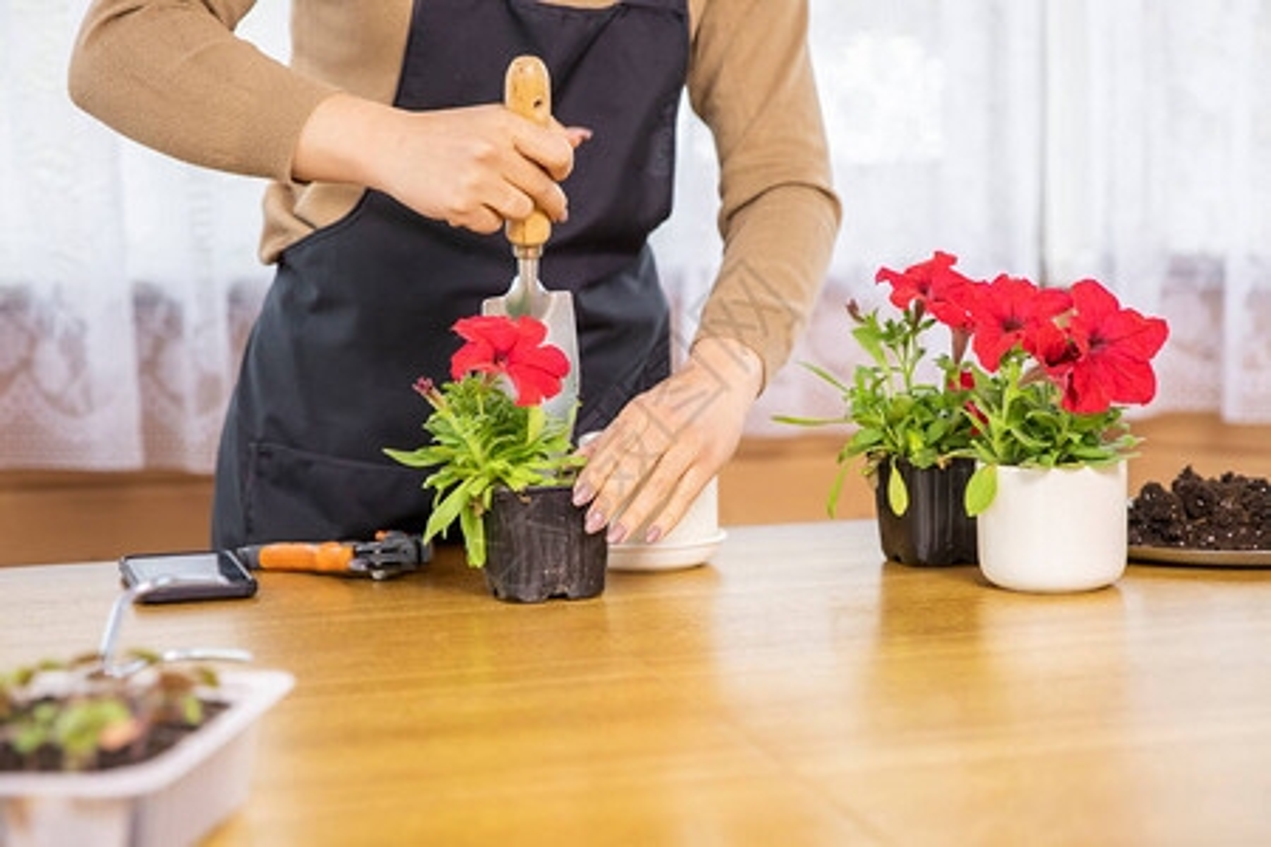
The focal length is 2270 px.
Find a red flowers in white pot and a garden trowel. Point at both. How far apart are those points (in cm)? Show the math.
Red flowers in white pot: at (1049, 424), depth ≈ 172.8 cm
Garden trowel: at (532, 247), depth ≈ 176.9 cm
Difference across the image ≈ 41.8 cm
Depth difference = 176.9 − 172.8 = 4.1 cm
Distance = √(difference across the image² + depth difference²) = √(41.8² + 4.1²) = 42.0 cm
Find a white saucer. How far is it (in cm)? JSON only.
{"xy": [665, 554], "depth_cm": 182.5}
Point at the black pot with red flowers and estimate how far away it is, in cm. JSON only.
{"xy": [913, 416], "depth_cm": 182.6}
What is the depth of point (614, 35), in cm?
207.1
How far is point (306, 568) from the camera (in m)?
1.830
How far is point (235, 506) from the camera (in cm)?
211.0
